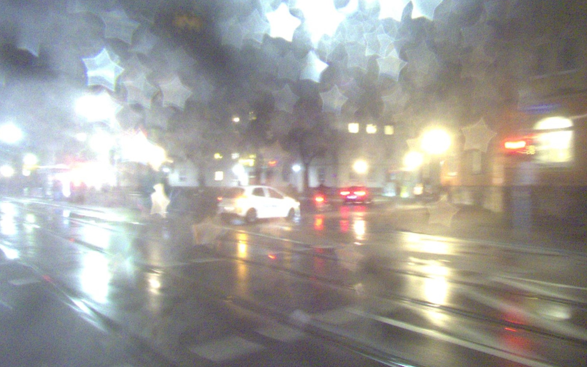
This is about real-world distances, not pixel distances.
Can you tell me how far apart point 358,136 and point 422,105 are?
31785 millimetres

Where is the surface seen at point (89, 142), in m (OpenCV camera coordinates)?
(-32.33, -6.37, 66.24)

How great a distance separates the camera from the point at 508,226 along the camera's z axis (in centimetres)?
1401

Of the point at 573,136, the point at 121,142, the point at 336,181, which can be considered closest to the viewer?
the point at 573,136

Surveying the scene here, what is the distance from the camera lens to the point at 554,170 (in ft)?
59.5

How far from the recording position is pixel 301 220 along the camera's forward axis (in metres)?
17.8

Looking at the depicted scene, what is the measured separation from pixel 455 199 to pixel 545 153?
21.3m

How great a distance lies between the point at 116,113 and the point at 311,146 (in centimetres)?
3311

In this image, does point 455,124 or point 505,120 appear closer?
point 505,120

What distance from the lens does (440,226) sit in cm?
1517

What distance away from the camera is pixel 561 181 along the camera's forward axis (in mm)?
17946

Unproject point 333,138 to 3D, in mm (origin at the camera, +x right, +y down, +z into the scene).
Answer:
(5271, -5758, 54362)

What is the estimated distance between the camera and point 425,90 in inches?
950

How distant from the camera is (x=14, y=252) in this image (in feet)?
29.5

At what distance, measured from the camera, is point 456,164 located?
106ft

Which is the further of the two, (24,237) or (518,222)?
(518,222)

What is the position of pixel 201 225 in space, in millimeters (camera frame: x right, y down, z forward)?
(-3349, 1504, 15186)

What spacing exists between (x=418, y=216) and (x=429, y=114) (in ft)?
23.6

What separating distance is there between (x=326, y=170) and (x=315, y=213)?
33273 mm

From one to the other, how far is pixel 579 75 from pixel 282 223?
45.9 ft

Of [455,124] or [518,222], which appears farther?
[455,124]

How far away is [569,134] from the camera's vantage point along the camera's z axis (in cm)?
1805

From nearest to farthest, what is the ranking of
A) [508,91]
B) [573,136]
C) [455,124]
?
[573,136], [508,91], [455,124]
